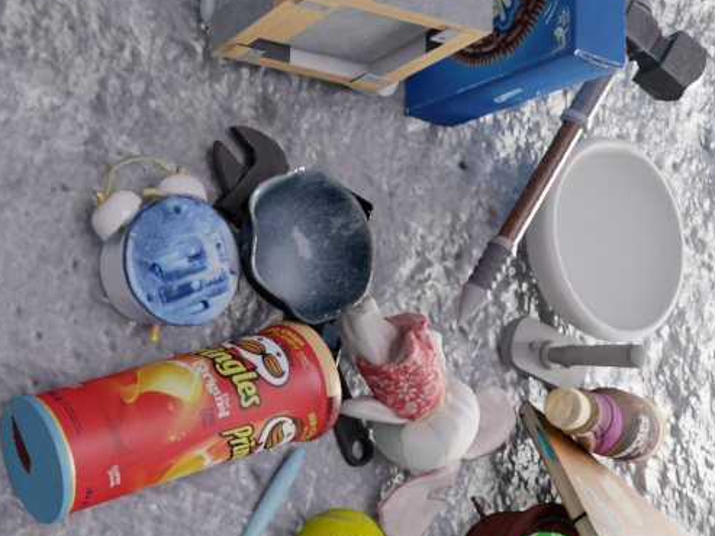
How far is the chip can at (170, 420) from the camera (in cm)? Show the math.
Edge pixels: (5, 467), (336, 374)
Actual size parallel to the image plane ≈ 22.6 cm
Size in the image = sqrt((336 - 5)^2 + (467 - 374)^2) = 344 px
Focal length ≈ 1330 px
Depth = focal length * actual size / size in the image = 1330 * 22.6 / 344 = 87.4 cm
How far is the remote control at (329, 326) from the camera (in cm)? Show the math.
Edge pixels: (360, 195), (326, 342)
Actual size parallel to the image plane ≈ 11.2 cm
Size in the image = sqrt((360 - 326)^2 + (342 - 195)^2) = 151 px
Depth = focal length * actual size / size in the image = 1330 * 11.2 / 151 = 98.6 cm
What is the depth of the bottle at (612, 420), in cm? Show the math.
Edge pixels: (544, 405), (666, 435)
Actual size parallel to the image plane ≈ 10.4 cm
Size in the image = sqrt((666 - 544)^2 + (435 - 405)^2) = 126 px
Depth = focal length * actual size / size in the image = 1330 * 10.4 / 126 = 109.8 cm
